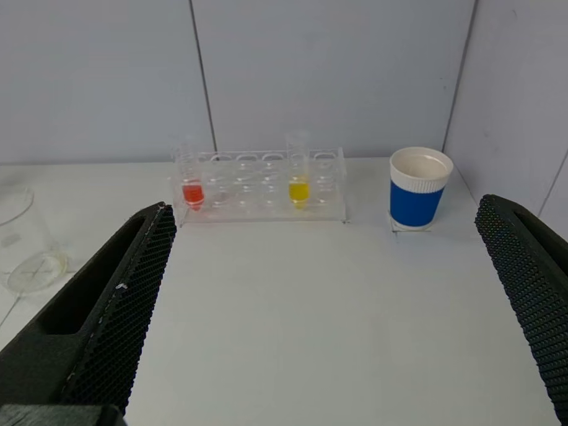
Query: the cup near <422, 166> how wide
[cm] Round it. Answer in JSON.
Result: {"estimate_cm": 6}
